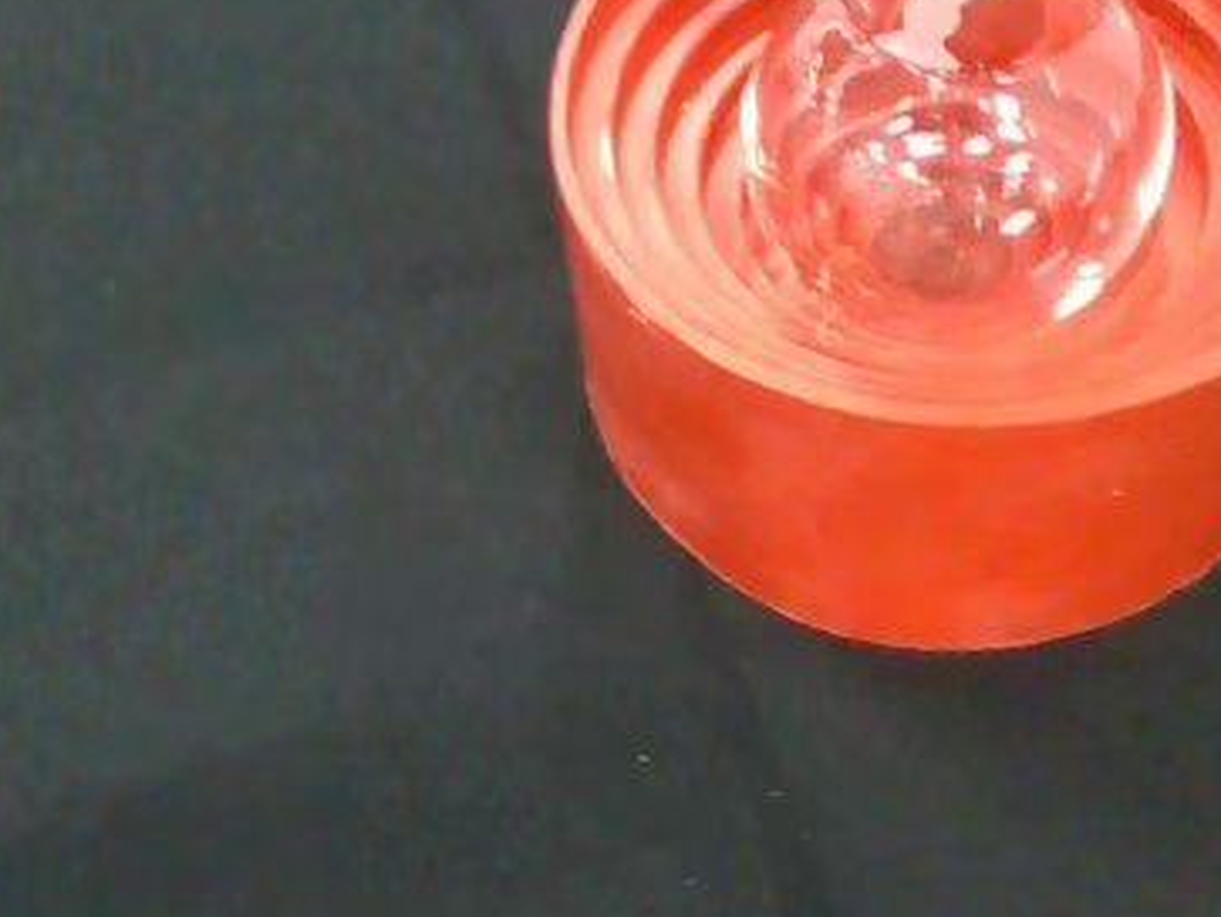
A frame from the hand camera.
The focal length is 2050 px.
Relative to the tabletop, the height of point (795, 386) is 0.048 m.
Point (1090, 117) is 0.051 m above the tabletop.
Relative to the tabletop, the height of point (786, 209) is 0.042 m.
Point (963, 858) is 0.000 m above the tabletop.
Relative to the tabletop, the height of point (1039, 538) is 0.025 m.
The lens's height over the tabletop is 0.224 m.
